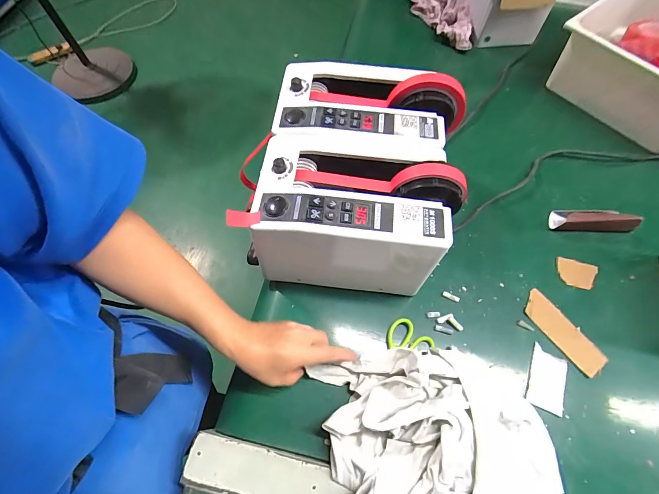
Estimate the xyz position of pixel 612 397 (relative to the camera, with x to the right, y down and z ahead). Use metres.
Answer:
(0.340, 0.181, 0.400)

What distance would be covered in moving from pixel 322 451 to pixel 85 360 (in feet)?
0.842

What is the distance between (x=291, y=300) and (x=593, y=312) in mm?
406

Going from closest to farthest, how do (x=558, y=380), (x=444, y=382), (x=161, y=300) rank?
(x=161, y=300), (x=444, y=382), (x=558, y=380)

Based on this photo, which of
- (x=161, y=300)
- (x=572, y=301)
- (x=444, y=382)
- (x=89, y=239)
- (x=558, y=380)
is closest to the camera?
(x=89, y=239)

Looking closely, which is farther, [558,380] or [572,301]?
[572,301]

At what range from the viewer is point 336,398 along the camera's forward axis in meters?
0.393

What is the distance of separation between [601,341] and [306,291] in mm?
391

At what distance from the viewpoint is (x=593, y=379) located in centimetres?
41.0

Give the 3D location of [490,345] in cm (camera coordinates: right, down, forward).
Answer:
(20.7, 12.7, 42.7)

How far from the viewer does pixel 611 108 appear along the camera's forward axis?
70.5 centimetres

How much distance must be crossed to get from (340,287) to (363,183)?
5.69 inches

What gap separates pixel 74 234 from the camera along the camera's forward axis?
0.270 meters

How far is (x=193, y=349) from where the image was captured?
1.413 feet

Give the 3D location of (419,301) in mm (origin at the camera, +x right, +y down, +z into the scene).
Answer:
(123, 74, 454)

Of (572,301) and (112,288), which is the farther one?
(572,301)

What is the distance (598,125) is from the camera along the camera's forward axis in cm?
62.6

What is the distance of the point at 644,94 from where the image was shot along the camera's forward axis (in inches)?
26.30

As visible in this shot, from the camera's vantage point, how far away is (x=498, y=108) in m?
0.620

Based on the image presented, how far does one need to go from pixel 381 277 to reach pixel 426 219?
0.326 feet

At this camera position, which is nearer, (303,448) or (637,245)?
(303,448)

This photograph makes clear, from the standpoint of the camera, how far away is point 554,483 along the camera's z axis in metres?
0.348

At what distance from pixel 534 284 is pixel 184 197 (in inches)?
60.40
